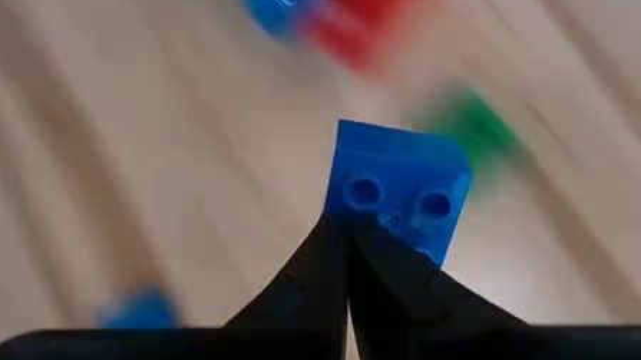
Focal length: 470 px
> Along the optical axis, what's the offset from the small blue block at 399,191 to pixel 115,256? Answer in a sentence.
The gap is 15.9 cm.
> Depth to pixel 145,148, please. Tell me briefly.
Roughly 25.0 cm.
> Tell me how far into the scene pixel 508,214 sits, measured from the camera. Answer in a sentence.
It's roughly 19.4 cm from the lens.
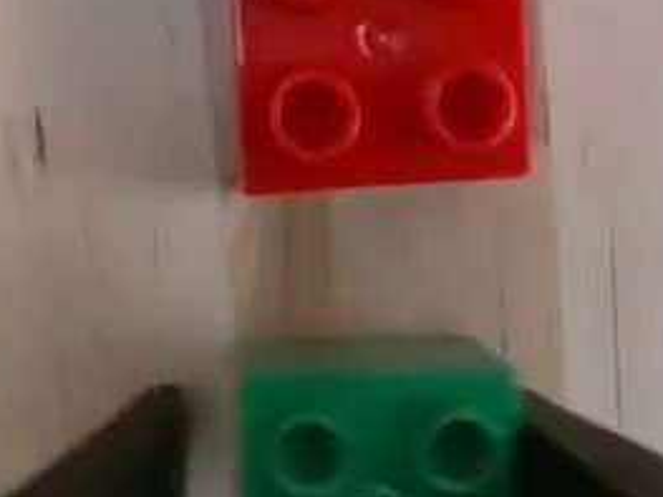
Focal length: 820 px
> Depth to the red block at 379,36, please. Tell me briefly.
Roughly 8.7 cm.
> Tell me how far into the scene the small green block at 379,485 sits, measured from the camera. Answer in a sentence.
It's roughly 9.1 cm from the lens.
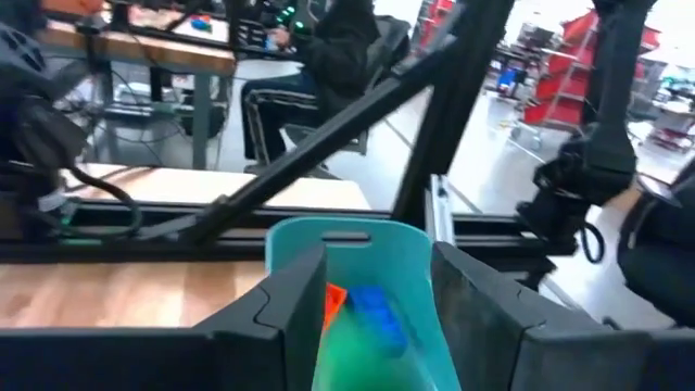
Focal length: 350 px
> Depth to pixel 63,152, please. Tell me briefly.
Roughly 26.9 cm.
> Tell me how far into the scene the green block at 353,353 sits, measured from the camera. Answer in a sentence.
It's roughly 27.9 cm from the lens.
